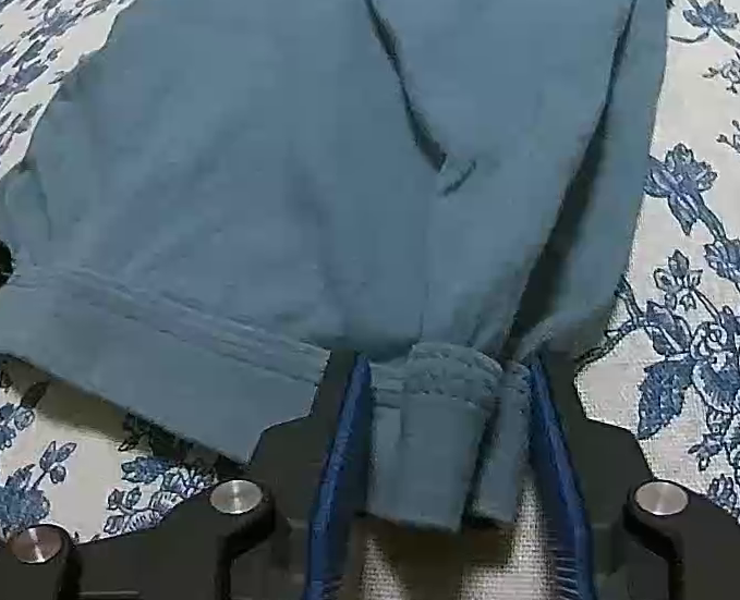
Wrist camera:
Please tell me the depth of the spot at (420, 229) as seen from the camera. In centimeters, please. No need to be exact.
About 17 cm.
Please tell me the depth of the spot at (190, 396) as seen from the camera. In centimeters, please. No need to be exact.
About 15 cm.
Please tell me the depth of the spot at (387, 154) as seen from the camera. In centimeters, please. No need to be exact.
About 19 cm.
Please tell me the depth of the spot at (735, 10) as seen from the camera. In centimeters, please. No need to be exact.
About 21 cm.
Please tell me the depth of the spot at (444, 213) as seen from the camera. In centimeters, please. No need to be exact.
About 17 cm.
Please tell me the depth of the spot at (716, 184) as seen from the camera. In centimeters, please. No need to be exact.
About 16 cm.
